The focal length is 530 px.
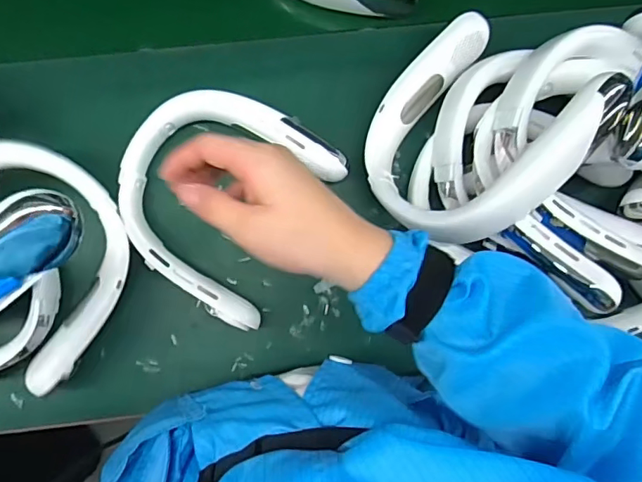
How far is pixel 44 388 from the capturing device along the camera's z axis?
49.6 centimetres

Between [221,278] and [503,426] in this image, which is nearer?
[503,426]

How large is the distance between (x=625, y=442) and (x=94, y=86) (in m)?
0.547

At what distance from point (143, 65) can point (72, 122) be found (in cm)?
9.6

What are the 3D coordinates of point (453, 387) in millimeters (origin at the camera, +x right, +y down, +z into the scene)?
(79, 87, 316)

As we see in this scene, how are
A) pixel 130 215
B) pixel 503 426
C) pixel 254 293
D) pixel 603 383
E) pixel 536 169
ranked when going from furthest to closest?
pixel 254 293, pixel 130 215, pixel 536 169, pixel 503 426, pixel 603 383

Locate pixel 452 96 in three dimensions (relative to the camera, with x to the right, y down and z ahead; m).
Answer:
(0.128, -0.141, 0.525)

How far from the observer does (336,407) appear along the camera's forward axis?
0.382m

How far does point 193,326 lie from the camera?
55.5 cm

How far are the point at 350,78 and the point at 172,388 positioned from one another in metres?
0.403

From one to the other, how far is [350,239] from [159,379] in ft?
1.118

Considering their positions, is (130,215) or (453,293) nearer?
(453,293)

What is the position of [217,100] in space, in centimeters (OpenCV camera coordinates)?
(-10.4, -14.1, 52.9)

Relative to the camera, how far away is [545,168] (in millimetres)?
442

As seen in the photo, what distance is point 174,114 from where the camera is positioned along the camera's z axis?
0.527 m

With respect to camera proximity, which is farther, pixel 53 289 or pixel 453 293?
pixel 53 289

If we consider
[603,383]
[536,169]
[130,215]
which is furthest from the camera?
[130,215]

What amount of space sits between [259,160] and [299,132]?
225mm

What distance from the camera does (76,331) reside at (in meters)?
0.507

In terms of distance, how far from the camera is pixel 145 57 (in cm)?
55.5

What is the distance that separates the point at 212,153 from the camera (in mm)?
314

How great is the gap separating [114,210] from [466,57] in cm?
38.7

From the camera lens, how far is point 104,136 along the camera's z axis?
560 millimetres
